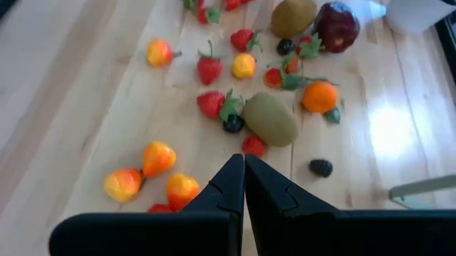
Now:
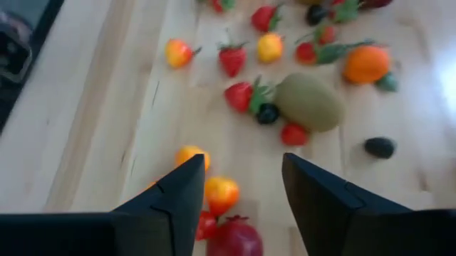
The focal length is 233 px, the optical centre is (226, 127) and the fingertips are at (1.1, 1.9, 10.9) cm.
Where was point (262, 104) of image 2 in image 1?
[231, 115]
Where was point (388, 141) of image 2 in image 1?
[328, 164]
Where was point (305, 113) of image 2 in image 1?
[267, 128]
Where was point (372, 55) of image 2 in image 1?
[325, 91]
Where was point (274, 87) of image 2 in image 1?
[243, 101]
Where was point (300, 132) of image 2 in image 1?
[259, 144]
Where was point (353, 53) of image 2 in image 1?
[310, 86]
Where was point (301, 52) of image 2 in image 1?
[270, 76]
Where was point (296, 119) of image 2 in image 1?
[257, 133]
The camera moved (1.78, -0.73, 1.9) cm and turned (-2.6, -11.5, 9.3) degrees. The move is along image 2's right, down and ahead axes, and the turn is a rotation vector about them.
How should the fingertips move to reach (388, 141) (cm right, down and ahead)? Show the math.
In image 1: (328, 164)
Lens distortion: small
Corrected for the turn = (328, 164) rotated by (2.6, 11.5, -9.3) degrees = (394, 134)
Disparity in y = 134 - 141 = -7 px, too small to triangulate
Estimated depth ~ 23.5 cm
Right of the camera ~ 16.5 cm
Down from the camera ~ 1.5 cm
From the fingertips = (right, down, depth) - fingertips = (16.5, 1.5, 23.5) - (1.1, 1.9, 10.9) = (15.4, -0.4, 12.6) cm
Between the fingers? no
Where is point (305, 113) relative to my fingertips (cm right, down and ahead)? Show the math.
In image 1: (267, 128)
Lens distortion: small
Corrected for the turn = (267, 128) rotated by (2.6, 11.5, -9.3) degrees = (316, 106)
Disparity in x = 316 - 305 = 11 px
Pixels from centre = 316 - 226 = 90 px
Depth = (focal length * move right - pixels from centre * move ahead) / disparity = (233 * 1.78 - 90 * 1.9) / 11 = (414.74 - 171) / 11 = 243.74 / 11 = 22.2 cm
Right of the camera = (x - centre x) * depth / focal length = (305 - 226) * 22.2 / 233 = 7.5 cm
Down from the camera = (y - centre y) * depth / focal length = (113 - 127) * 22.2 / 233 = -1.3 cm
From the fingertips = (right, down, depth) - fingertips = (7.5, -1.3, 22.2) - (1.1, 1.9, 10.9) = (6.4, -3.2, 11.3) cm
Between the fingers? no
